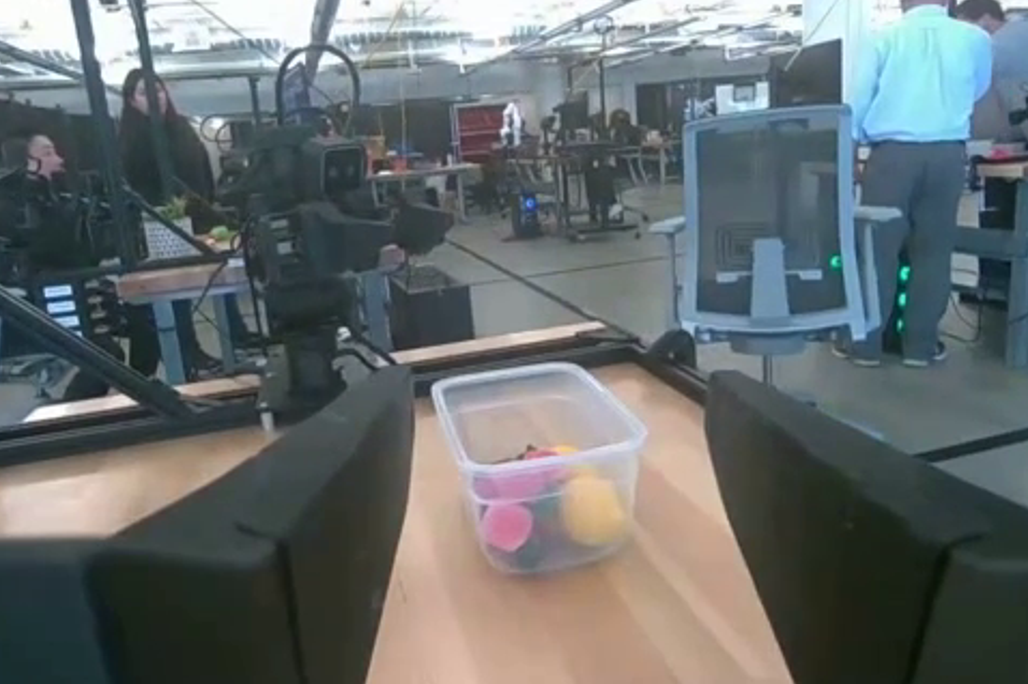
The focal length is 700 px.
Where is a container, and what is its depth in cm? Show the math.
Position in the image: (538, 532)
Opposite edges: (462, 486), (646, 434)
Apparent size = sqrt((646 - 462)^2 + (486 - 434)^2) = 191 px
True size: about 12.1 cm
Depth = focal length * true size / apparent size = 700 * 12.1 / 191 = 44.3 cm
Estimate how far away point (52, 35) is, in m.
4.541
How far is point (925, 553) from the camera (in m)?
0.064
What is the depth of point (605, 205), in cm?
506.5
